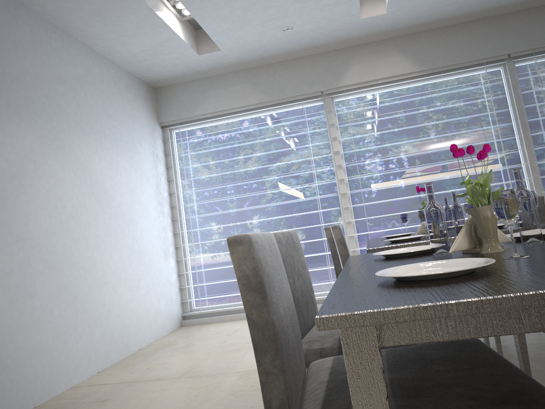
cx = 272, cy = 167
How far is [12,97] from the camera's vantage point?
2892 millimetres

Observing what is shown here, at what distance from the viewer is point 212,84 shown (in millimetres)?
4954

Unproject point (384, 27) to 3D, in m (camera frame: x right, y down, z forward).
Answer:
(1.04, -1.30, 4.37)

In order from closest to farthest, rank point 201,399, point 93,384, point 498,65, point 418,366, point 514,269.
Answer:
point 514,269
point 418,366
point 201,399
point 93,384
point 498,65

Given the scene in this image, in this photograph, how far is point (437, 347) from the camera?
40.2 inches

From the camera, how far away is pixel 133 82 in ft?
15.0

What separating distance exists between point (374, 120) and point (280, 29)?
4.48 ft

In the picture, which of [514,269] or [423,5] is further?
[423,5]

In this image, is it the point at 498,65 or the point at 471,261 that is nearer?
the point at 471,261

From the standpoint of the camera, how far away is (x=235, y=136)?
16.4 feet

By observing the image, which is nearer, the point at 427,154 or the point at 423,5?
the point at 423,5

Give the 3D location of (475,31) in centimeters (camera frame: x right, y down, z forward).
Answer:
(193, -129, 448)

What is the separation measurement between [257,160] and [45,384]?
2813 millimetres

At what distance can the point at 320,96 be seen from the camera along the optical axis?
4.80 meters

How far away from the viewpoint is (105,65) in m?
4.10

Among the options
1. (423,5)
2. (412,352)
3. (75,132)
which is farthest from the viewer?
(423,5)

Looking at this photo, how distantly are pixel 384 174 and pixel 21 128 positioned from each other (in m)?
3.20

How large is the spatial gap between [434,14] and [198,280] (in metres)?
3.42

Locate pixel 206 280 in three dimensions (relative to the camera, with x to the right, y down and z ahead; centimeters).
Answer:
(-68, 118, 489)

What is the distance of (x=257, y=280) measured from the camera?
0.78 metres

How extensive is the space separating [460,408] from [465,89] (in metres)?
4.35

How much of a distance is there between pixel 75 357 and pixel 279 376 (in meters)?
2.80

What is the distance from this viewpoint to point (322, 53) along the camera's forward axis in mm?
4754
